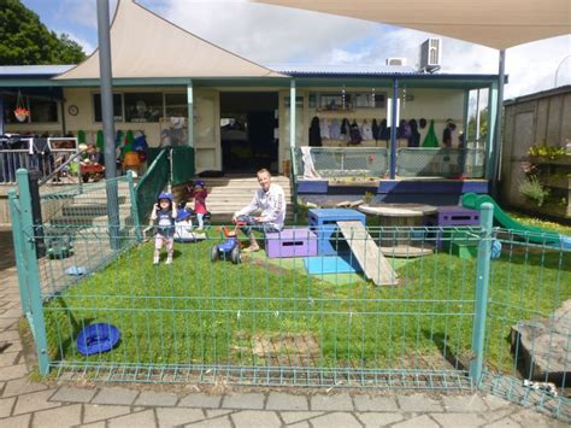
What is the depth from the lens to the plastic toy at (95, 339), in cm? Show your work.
Edges: (76, 339), (120, 339)
Real span across the view ≈ 37.4 cm
Apparent span = 120 − 76 = 44 px
Focal length ≈ 450 px
Depth = focal length × real span ÷ apparent span = 450 × 37.4 ÷ 44 = 382.5 cm
